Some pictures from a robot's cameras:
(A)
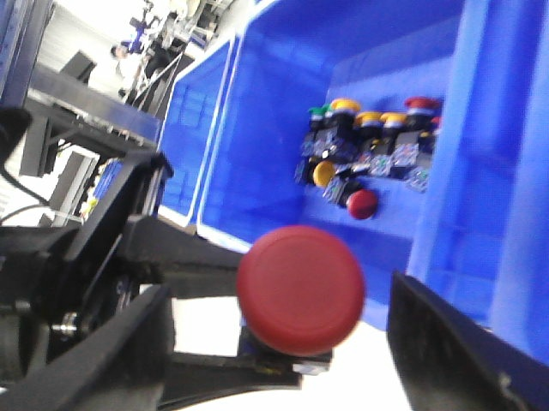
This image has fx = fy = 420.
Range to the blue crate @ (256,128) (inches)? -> 24.9
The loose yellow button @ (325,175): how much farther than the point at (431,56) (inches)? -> 3.6
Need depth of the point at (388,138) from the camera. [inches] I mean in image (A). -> 19.5
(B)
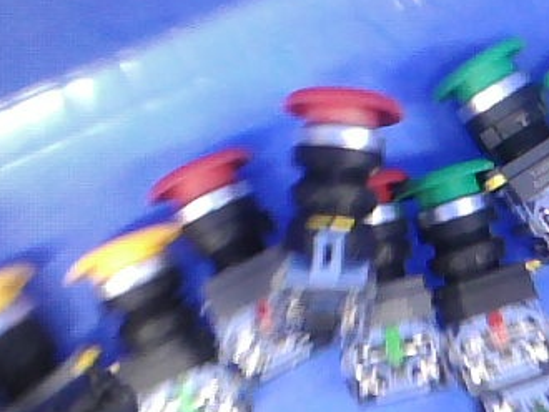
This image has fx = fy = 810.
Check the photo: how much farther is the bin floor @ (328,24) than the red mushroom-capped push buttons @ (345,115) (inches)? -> 2.7
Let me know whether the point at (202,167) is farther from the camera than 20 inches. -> no
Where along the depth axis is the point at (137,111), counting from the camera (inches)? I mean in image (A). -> 39.9
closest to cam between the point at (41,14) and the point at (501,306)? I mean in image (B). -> point at (501,306)
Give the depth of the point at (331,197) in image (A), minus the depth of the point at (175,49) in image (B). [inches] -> 9.7
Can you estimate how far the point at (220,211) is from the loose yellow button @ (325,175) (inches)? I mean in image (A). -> 6.4
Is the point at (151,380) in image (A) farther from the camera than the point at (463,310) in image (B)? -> no
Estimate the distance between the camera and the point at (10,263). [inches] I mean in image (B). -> 11.9
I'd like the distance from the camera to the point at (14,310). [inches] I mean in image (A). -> 5.5
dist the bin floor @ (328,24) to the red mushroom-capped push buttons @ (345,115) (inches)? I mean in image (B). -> 3.2
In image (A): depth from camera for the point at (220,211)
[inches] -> 24.2
